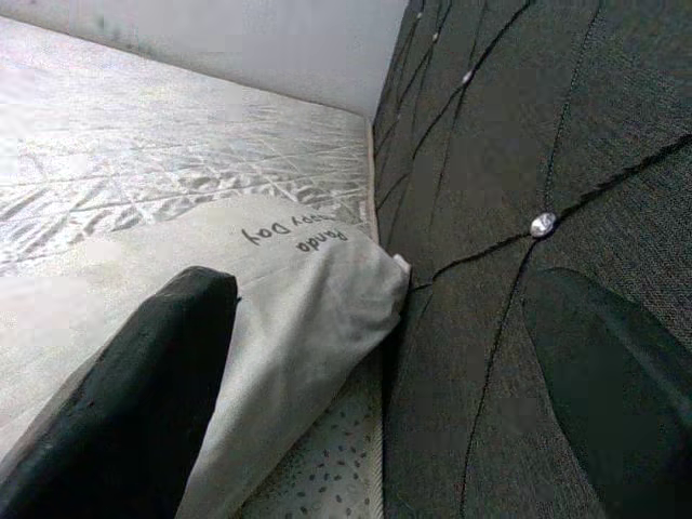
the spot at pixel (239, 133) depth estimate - 1021mm.
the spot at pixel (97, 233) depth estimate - 656mm.
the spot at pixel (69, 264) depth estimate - 409mm.
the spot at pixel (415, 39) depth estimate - 878mm.
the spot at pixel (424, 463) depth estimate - 363mm.
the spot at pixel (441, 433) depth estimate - 346mm.
